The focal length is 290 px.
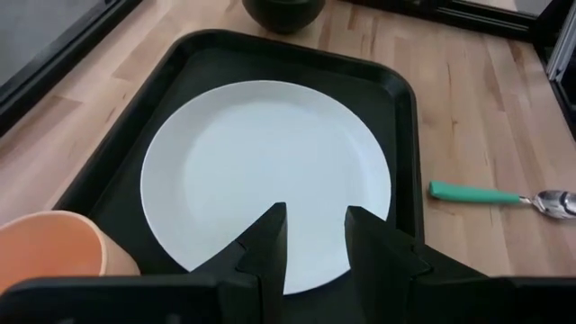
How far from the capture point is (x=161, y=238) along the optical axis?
26.7 cm

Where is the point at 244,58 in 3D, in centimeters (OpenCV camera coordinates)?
(-7.0, -16.3, 44.3)

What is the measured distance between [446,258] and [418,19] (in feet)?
2.06

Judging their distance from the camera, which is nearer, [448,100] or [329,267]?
[329,267]

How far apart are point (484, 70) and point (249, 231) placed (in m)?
0.57

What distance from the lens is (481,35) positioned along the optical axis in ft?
1.84

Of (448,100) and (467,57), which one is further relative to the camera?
(467,57)

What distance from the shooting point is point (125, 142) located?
33.1 centimetres

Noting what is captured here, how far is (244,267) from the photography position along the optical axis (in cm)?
6.1

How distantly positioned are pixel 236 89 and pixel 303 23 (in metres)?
0.18

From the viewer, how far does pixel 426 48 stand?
517 millimetres

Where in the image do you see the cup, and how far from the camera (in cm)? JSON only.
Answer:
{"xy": [49, 247], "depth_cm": 20.9}

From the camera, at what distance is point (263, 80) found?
38.7 cm

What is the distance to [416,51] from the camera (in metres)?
0.51

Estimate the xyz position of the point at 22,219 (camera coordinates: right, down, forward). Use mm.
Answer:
(-174, 35, 188)

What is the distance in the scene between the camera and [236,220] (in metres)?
0.30

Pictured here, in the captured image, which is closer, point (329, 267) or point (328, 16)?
point (329, 267)

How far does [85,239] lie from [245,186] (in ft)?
0.49
